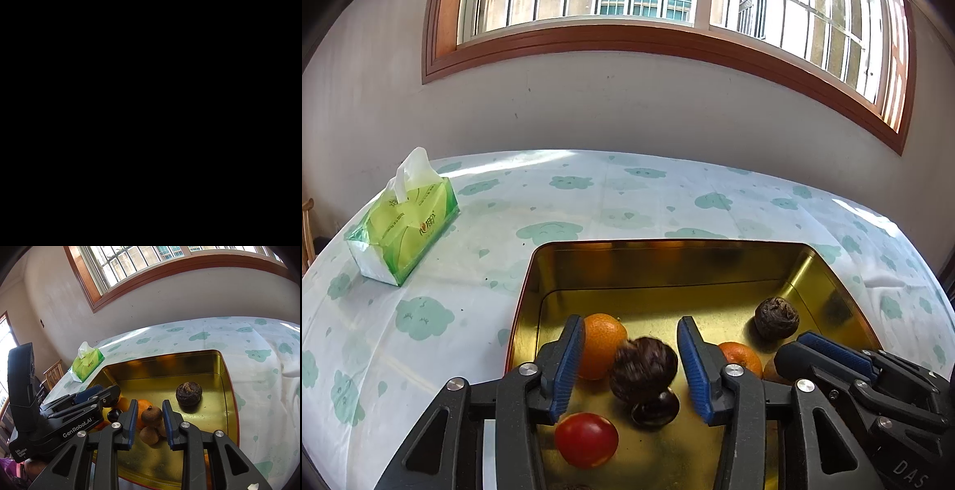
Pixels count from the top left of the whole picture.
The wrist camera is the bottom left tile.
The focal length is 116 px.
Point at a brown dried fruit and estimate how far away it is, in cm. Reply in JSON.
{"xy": [151, 415], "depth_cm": 12.3}
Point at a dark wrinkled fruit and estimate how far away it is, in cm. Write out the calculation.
Pixel: (189, 394)
Opposite edges: (189, 381), (189, 407)
Size in the image = 407 - 381 = 26 px
Actual size ≈ 3.4 cm
Distance = focal length * actual size / size in the image = 116 * 3.4 / 26 = 15.2 cm
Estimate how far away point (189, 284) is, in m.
0.39
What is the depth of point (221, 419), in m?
0.12
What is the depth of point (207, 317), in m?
0.45
